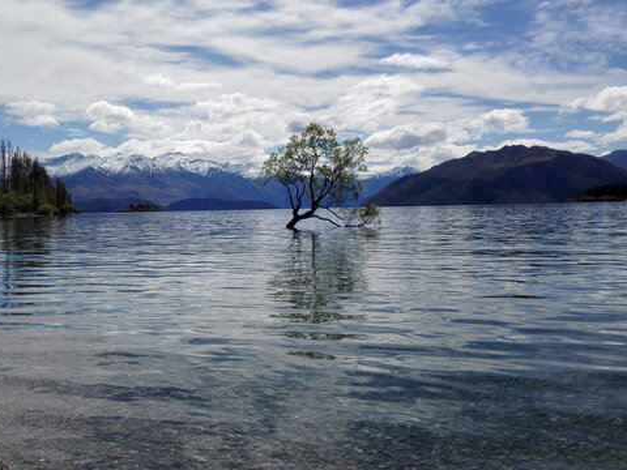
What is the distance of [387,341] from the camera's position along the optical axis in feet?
40.7

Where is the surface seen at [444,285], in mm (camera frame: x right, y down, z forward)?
(5283, 2041, 21717)

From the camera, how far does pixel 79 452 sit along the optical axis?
6347mm

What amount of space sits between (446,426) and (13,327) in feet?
37.7

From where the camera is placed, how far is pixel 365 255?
118ft

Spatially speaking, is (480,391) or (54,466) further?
(480,391)

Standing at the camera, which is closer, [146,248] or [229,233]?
[146,248]

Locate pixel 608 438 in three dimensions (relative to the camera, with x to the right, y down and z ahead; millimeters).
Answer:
(3832, 2656, 7163)

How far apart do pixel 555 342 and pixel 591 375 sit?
2.49m

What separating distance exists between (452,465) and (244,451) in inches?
98.8

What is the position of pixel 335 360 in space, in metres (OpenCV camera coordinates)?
(0.42, 2.53, 10.58)

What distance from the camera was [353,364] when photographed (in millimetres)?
10351

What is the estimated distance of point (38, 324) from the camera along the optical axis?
13779 millimetres

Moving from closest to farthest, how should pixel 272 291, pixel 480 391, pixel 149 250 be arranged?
pixel 480 391, pixel 272 291, pixel 149 250

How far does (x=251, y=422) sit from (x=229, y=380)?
1991 millimetres

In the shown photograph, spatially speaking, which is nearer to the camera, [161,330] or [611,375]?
[611,375]

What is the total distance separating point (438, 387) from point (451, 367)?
1332 millimetres

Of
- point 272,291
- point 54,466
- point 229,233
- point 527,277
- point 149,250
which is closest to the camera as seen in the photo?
point 54,466

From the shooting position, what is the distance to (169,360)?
10.5 m

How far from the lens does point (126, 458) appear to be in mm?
6227

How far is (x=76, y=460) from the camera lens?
6.15 metres

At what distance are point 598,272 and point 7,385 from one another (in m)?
24.7

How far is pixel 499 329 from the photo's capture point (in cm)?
1367
